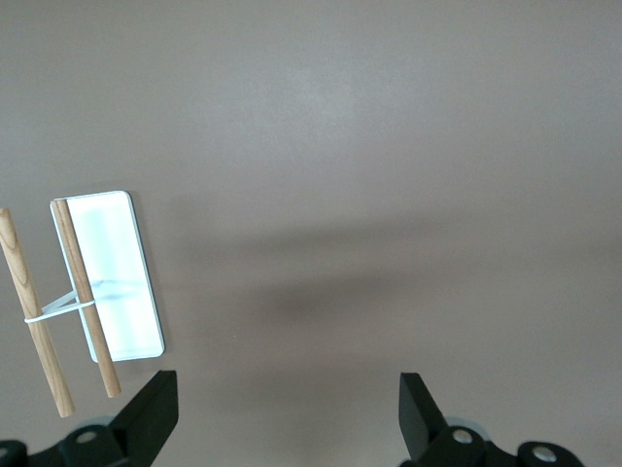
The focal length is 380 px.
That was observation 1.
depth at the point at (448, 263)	505 mm.
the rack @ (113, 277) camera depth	516 mm.
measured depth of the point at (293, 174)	485 mm.
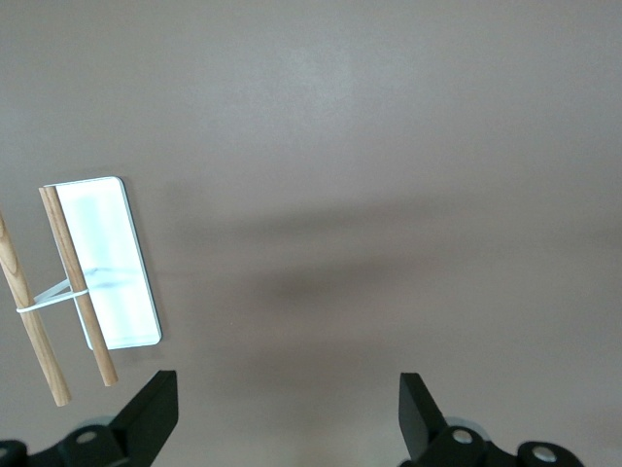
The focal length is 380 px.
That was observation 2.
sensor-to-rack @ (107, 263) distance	506 mm.
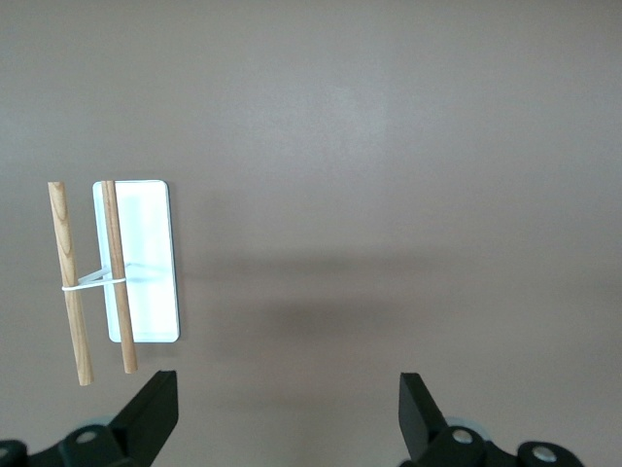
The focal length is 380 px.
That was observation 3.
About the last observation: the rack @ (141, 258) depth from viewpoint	543 mm.
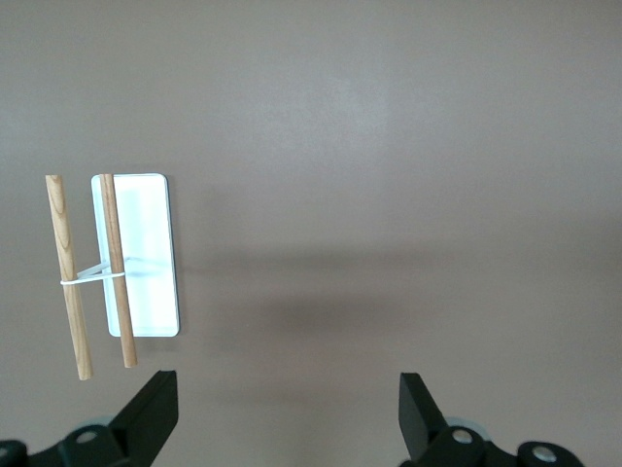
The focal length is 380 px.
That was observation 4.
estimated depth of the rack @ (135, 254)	541 mm.
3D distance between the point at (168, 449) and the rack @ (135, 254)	316 mm.
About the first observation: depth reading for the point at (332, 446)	567 mm.
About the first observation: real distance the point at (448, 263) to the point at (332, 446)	325 mm.
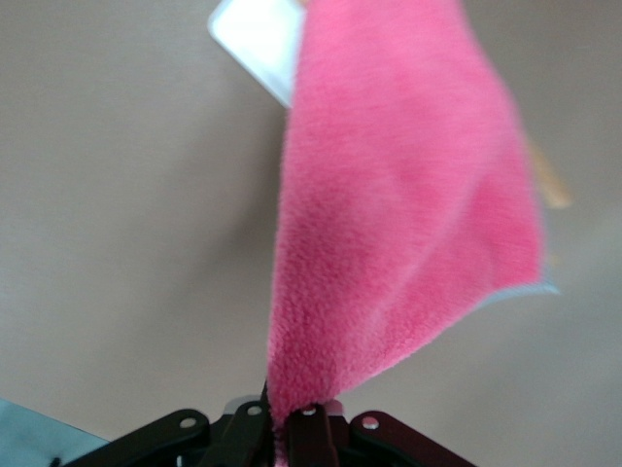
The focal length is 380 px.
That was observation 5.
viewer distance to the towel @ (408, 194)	221 mm.
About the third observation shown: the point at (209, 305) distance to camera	550 mm.
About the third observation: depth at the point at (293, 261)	534 mm.
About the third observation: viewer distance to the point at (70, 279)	416 mm.
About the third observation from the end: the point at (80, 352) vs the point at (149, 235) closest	The point at (80, 352).
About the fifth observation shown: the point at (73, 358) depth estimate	327 mm.
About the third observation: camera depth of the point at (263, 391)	567 mm.
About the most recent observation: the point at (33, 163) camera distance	265 mm.
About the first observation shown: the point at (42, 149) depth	484 mm.
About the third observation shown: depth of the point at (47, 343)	571 mm.
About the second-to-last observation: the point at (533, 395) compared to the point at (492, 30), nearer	The point at (492, 30).
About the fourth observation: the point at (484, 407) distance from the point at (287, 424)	297 mm.
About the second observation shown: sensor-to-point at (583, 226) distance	486 mm.
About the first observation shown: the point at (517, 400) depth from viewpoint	546 mm.
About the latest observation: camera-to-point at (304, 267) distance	145 mm.
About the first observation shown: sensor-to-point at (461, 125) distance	469 mm.
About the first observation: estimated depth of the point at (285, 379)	545 mm.
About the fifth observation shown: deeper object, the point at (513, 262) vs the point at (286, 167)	The point at (513, 262).
